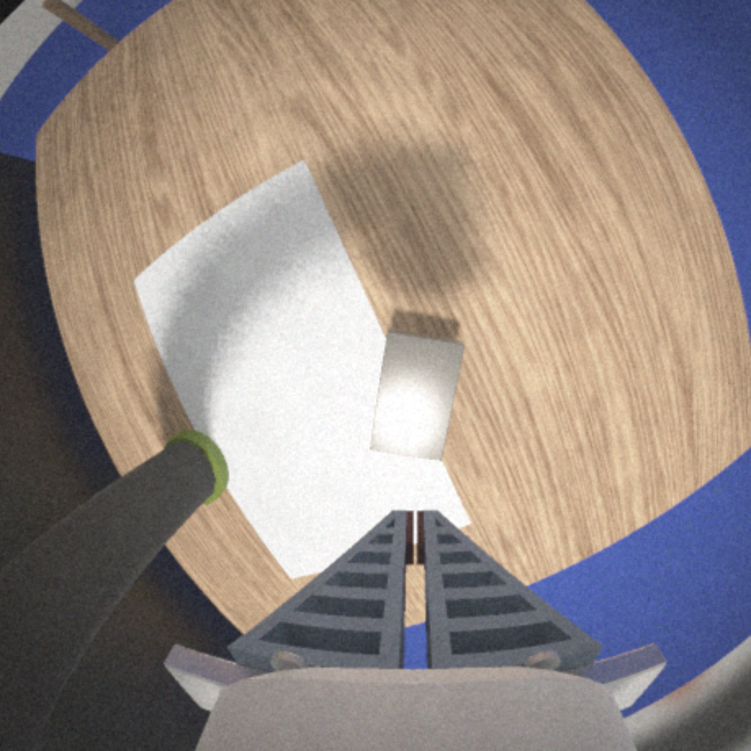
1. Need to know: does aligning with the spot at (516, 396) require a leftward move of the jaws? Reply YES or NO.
NO
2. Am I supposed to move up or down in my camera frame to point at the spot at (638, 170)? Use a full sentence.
To point straight at the spot at (638, 170), the robot's hand shifts in its camera picture up.
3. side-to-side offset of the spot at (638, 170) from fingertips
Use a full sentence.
The horizontal offset in the image from the tool tip to the spot at (638, 170) is 25.0 cm right.
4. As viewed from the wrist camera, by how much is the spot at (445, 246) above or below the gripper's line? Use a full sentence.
In end-effector coordinates, the vertical delta from the gripper's pointing axis to the spot at (445, 246) is 12.5 cm up.
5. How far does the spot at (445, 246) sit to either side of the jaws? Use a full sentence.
Seen from the wrist camera, the spot at (445, 246) is offset from the fingertips by 2.9 cm right.
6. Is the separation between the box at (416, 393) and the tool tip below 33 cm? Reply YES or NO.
YES
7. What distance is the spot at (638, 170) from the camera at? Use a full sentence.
Seen from the camera, the spot at (638, 170) lies at a depth of 27.2 cm.
